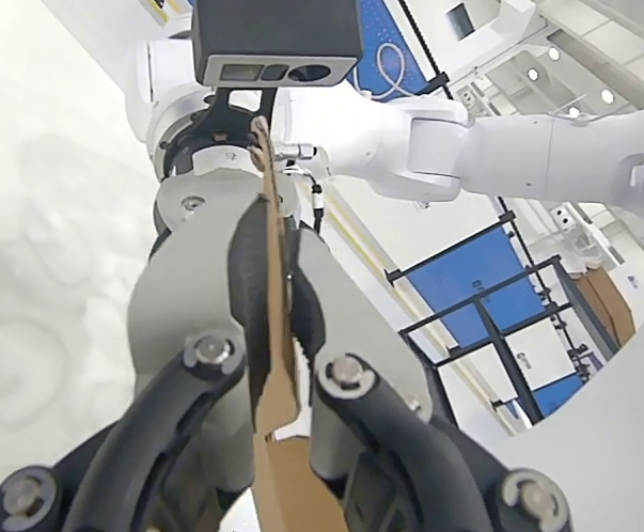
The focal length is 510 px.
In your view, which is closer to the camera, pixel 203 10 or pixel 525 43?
pixel 203 10

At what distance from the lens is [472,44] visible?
5.739 m

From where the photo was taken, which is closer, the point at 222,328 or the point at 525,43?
the point at 222,328

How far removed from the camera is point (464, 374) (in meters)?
4.223

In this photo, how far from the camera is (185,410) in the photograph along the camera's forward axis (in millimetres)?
81

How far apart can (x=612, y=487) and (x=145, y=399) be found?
0.425 m

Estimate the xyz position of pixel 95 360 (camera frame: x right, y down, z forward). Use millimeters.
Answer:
(-165, 69, 364)

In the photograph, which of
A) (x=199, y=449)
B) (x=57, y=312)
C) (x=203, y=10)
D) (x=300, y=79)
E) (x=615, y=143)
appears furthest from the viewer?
(x=615, y=143)

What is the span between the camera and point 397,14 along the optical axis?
294.7 centimetres

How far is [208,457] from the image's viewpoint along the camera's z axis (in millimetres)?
87

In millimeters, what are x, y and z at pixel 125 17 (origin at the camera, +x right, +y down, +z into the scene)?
(-959, -1214, 2360)

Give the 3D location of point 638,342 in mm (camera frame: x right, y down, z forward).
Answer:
(255, 61, 427)

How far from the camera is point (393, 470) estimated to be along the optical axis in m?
0.078

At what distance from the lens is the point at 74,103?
0.486 m

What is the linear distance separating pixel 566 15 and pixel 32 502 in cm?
639.6

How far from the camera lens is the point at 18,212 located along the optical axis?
1.166 feet

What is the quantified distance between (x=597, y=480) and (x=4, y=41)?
0.616m

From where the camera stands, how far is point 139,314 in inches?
3.92

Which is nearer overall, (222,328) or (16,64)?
(222,328)

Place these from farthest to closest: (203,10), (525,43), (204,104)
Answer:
(525,43) > (204,104) > (203,10)

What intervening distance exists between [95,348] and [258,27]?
278 millimetres

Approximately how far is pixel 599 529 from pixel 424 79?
10.445ft

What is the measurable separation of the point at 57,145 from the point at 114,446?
0.433m
